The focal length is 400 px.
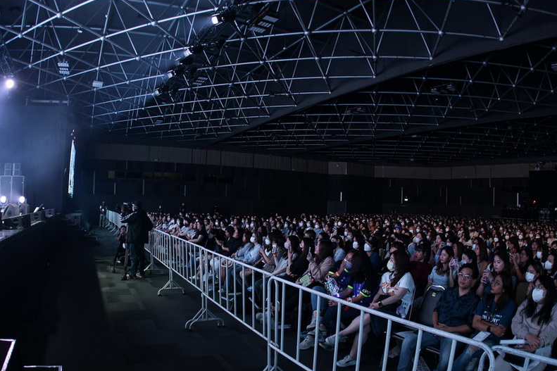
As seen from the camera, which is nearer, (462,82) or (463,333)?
(463,333)

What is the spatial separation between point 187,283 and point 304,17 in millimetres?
11183

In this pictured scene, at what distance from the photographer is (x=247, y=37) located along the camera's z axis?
1494cm

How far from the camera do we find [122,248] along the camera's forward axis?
11.5 metres

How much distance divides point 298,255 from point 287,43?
12793 millimetres

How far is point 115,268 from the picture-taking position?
35.6 ft

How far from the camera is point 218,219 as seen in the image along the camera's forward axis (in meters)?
17.7

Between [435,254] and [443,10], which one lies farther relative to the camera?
[443,10]

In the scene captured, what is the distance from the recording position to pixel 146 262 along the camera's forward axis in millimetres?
11799

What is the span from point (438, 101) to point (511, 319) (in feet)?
65.9

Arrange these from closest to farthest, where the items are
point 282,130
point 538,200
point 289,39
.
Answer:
point 289,39
point 282,130
point 538,200

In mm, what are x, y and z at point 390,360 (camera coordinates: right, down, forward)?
(1388, 2191, 4918)

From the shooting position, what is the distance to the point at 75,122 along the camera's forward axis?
25.9 metres

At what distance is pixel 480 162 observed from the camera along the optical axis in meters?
41.7

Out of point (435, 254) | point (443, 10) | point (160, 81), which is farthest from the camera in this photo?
point (160, 81)

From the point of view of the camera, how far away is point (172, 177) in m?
33.9

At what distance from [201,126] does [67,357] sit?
1014 inches

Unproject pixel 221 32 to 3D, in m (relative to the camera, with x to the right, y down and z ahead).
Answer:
(-2.05, -5.39, 14.48)

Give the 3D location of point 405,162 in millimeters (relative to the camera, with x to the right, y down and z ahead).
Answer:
(14010, -2457, 44991)

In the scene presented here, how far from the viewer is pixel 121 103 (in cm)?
2550

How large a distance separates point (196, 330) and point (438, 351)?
3338 mm

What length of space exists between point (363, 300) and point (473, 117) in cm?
2050

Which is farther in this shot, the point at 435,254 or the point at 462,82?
the point at 462,82
